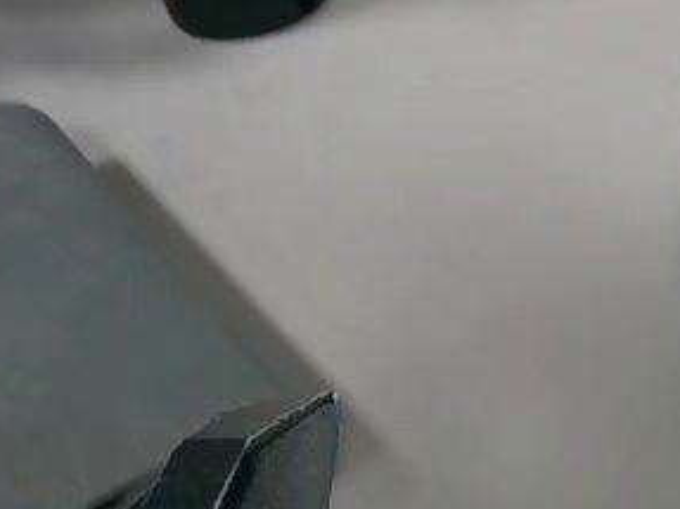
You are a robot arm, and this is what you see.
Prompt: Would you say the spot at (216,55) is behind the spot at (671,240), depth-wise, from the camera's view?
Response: Yes

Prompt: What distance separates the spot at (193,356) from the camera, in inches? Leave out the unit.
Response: 7.4

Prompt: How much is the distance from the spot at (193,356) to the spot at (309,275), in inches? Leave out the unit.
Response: 2.1

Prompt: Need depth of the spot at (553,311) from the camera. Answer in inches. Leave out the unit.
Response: 8.2

